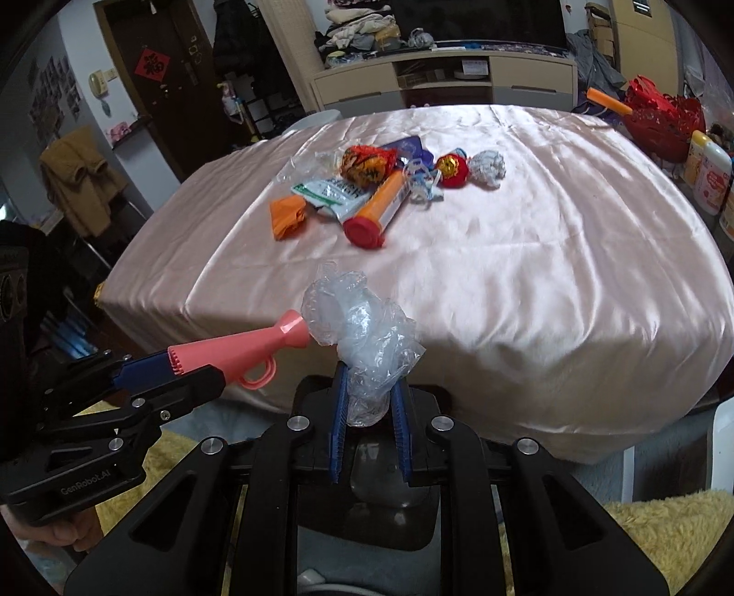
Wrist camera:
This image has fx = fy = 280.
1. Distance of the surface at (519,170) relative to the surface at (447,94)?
Approximately 57.8 in.
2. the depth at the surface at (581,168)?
Roughly 9.6 in from the viewpoint.
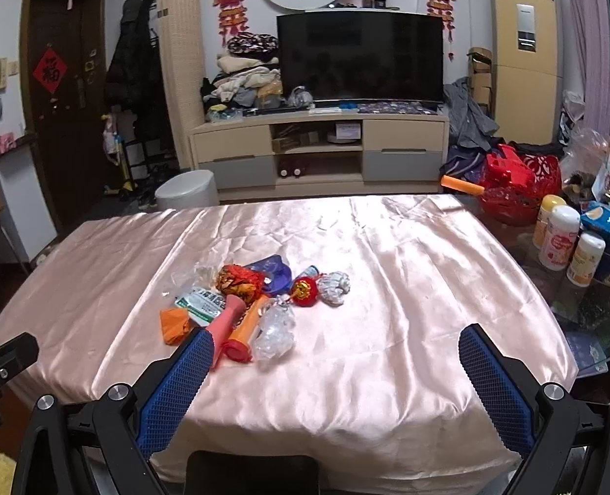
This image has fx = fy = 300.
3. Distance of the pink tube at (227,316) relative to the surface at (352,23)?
Approximately 77.1 in.
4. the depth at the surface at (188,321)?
Roughly 14.2 in from the viewpoint.
